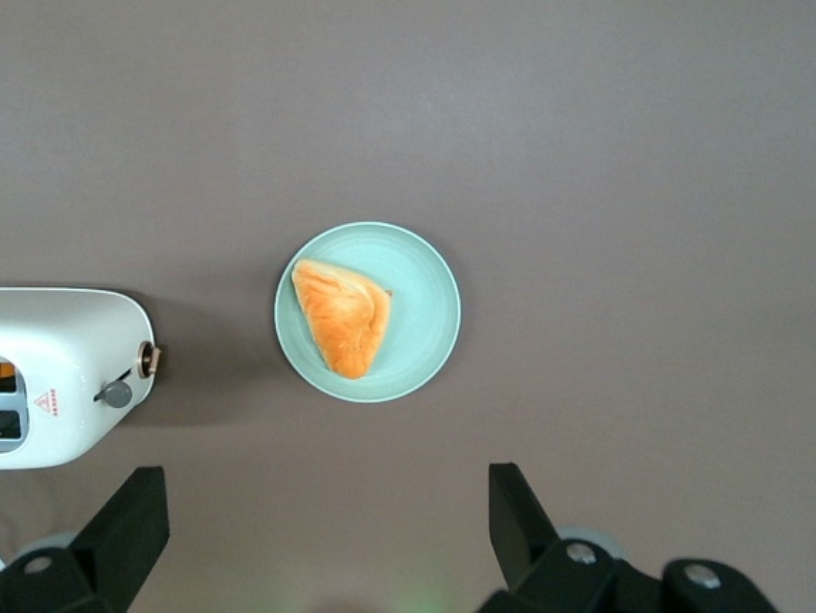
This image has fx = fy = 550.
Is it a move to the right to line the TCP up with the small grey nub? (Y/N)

N

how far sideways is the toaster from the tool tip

284 millimeters to the left

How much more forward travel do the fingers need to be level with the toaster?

295 millimeters

